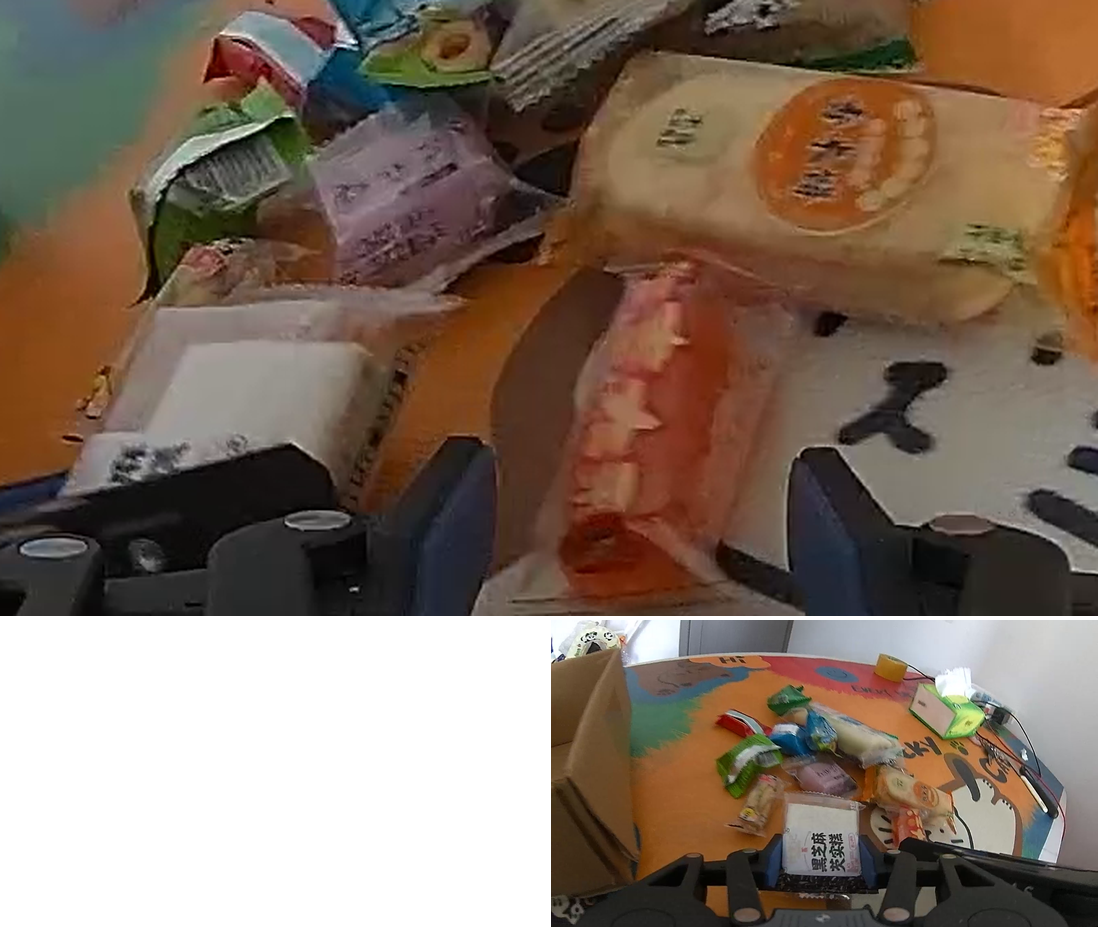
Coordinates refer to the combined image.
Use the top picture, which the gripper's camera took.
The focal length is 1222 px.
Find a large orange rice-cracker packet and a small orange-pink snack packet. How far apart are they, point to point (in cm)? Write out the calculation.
Large orange rice-cracker packet: at (842, 182), depth ≈ 18.5 cm
Small orange-pink snack packet: at (656, 442), depth ≈ 16.2 cm
Difference in the image plane ≈ 4.5 cm
Depth difference = 18.5 − 16.2 = 2.3 cm
Total distance = √(difference in the image plane² + depth difference²) = √(4.5² + 2.3²) = 5.1 cm
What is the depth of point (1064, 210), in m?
0.170
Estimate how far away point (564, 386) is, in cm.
21.3
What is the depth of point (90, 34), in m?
0.455
